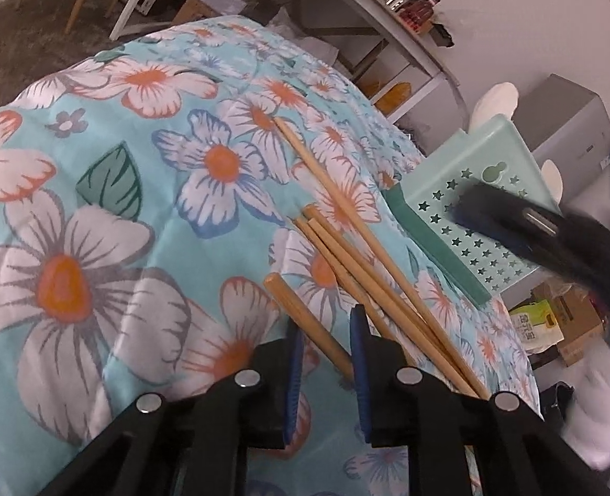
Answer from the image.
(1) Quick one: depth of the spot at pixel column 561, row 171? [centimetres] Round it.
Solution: Its depth is about 162 cm.
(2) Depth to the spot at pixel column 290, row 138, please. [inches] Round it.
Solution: 7 in or so.
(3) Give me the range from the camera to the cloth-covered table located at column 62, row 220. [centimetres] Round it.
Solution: Somewhere near 7 cm.
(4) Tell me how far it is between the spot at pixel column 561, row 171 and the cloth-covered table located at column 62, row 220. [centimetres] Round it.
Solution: Roughly 242 cm in a straight line.
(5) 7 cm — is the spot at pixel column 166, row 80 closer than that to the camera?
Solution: No
